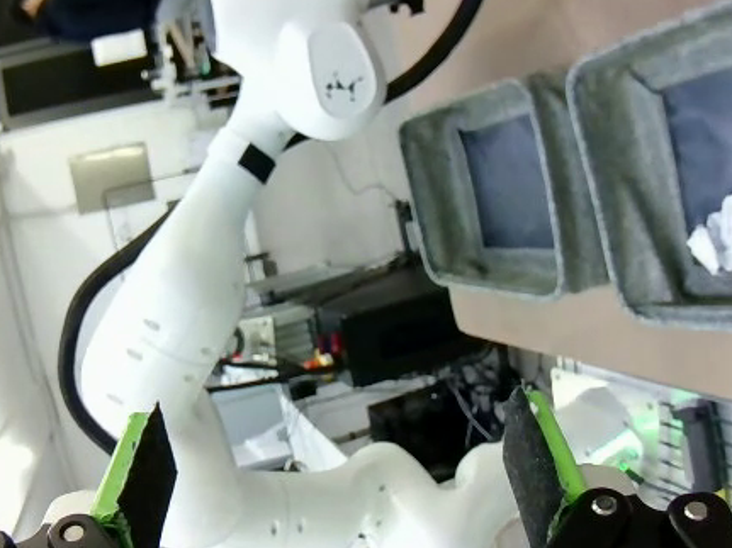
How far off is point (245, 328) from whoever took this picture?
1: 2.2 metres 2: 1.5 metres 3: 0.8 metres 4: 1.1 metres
1
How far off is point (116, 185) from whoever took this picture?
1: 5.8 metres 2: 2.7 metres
1
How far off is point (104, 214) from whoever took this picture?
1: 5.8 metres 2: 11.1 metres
1
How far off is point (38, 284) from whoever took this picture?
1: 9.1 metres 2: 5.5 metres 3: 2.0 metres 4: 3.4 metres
2
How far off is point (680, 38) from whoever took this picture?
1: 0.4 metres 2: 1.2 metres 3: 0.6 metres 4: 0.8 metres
1
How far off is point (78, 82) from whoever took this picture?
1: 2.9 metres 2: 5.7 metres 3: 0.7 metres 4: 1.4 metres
2
